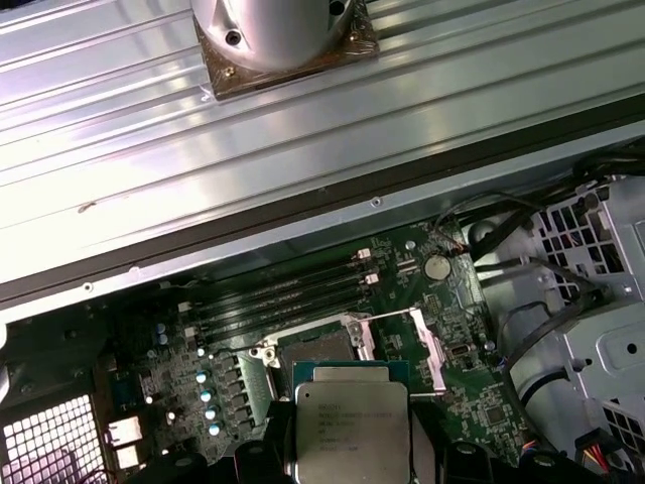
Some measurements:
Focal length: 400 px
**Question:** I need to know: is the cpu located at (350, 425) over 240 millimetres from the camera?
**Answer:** No.

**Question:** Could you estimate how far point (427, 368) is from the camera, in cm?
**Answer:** 31.6 centimetres.

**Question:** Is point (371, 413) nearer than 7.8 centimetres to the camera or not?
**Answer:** No.

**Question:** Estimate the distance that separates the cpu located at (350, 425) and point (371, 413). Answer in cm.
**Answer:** 0.8 centimetres.

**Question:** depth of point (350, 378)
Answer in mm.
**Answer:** 148 millimetres.

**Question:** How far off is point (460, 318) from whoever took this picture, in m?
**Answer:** 0.320 metres.

